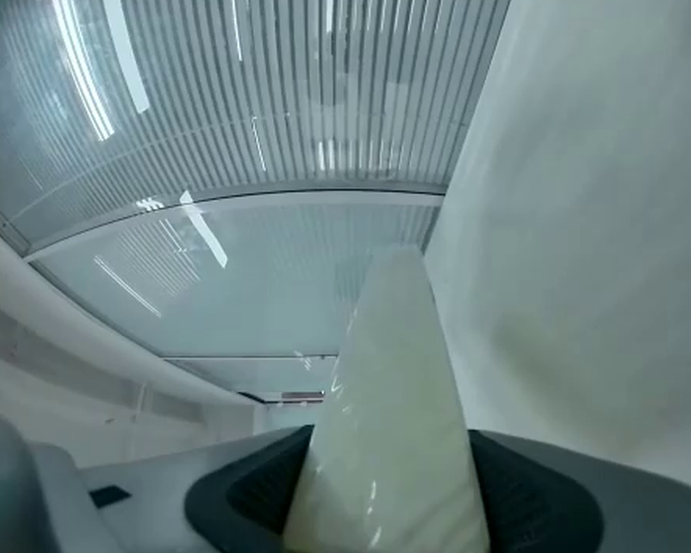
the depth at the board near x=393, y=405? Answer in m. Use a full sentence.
The estimated depth of the board near x=393, y=405 from the camera is 0.089 metres.
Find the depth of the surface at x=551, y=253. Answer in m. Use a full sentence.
The camera sees the surface at x=551, y=253 at a depth of 0.181 metres.
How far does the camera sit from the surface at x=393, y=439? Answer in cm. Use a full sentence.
The range from the camera to the surface at x=393, y=439 is 7.6 centimetres.
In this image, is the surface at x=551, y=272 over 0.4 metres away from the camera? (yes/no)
no
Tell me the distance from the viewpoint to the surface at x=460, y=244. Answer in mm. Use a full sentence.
The estimated depth of the surface at x=460, y=244 from the camera is 409 millimetres.
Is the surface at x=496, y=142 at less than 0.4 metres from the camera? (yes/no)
yes
